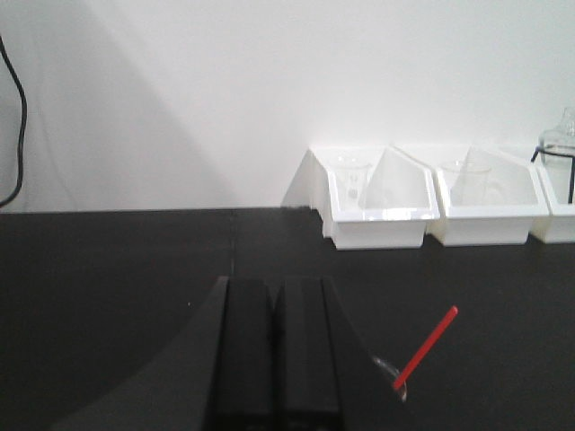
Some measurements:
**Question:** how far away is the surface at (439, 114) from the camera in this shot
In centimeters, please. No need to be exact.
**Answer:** The camera is 81 centimeters from the surface at (439, 114).

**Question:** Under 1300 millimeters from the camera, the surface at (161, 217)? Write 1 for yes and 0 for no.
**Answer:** 1

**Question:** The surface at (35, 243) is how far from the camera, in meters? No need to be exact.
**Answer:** It's 0.66 meters away.

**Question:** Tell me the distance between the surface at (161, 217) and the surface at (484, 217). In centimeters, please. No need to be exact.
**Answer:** Roughly 51 centimeters in a straight line.

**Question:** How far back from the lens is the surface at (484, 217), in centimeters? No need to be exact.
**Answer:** The surface at (484, 217) sits about 62 centimeters away.

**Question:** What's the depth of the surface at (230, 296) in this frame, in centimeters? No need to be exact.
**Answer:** It's 11 centimeters away.

